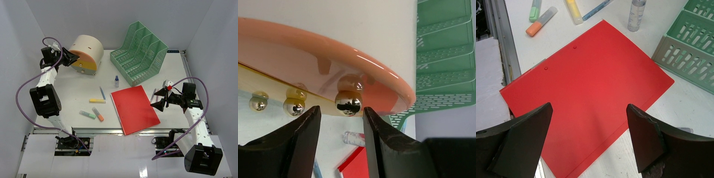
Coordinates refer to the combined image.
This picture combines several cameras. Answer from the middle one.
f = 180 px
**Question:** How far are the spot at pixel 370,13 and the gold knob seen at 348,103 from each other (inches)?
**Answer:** Close to 2.6 inches.

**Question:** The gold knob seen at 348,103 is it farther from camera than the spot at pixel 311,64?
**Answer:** Yes.

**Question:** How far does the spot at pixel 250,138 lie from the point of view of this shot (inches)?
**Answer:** 10.9 inches.

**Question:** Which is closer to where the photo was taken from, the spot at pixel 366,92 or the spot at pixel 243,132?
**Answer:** The spot at pixel 366,92 is closer.

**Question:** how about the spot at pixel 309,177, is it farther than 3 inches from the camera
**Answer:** Yes.

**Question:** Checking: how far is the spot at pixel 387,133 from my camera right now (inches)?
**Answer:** Estimated at 3.5 inches.

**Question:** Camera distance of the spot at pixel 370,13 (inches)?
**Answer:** That's 4.3 inches.

